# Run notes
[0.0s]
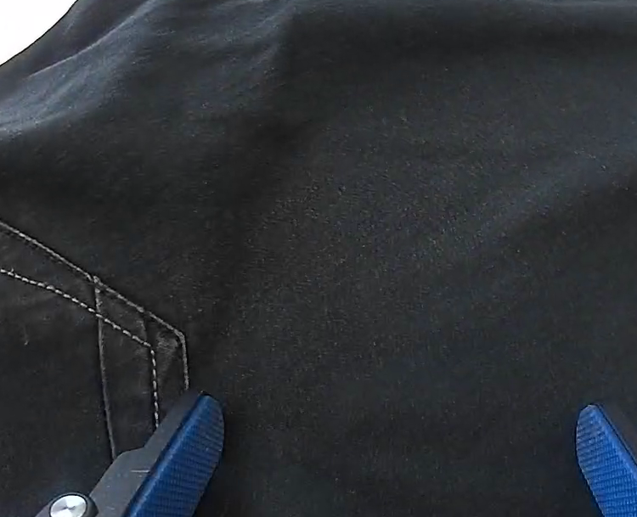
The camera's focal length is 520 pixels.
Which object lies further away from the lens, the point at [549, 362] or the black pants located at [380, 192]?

The black pants located at [380, 192] is deeper.

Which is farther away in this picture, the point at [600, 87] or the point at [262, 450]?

I think the point at [600, 87].

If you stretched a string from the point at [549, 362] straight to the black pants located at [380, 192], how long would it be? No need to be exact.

About 0.06m apart.

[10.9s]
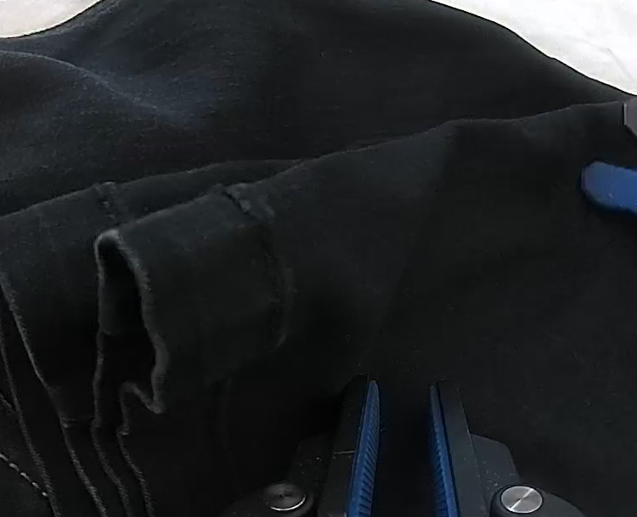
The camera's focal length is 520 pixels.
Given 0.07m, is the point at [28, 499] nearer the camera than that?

nope

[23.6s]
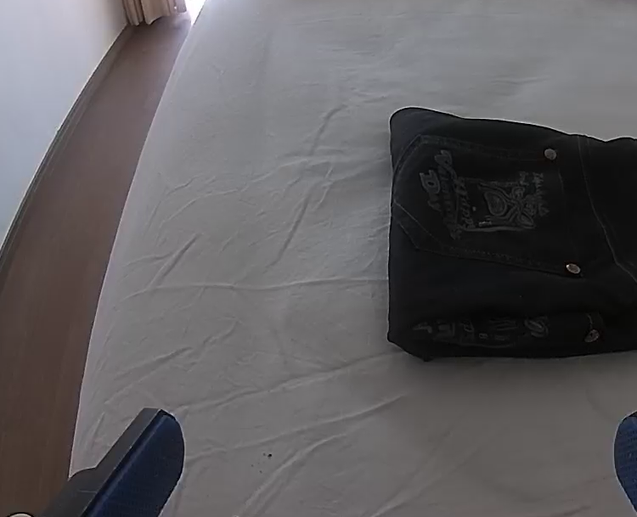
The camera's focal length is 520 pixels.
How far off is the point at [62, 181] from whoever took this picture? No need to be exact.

1.70m, roughly.

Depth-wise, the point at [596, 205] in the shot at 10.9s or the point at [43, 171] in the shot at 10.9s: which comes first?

The point at [43, 171] in the shot at 10.9s, it seems.

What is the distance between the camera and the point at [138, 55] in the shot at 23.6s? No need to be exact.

2.22m, roughly.

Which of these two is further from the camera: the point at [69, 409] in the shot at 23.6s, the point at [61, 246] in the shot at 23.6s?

The point at [61, 246] in the shot at 23.6s is farther.

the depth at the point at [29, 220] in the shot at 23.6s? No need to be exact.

About 1.57m from the camera.

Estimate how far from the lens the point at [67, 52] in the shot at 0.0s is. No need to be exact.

Its depth is about 0.17m.

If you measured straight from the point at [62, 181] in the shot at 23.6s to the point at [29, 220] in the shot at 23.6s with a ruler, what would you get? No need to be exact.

Just about 0.20m.

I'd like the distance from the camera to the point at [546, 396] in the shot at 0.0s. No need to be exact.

It's 0.12m away.

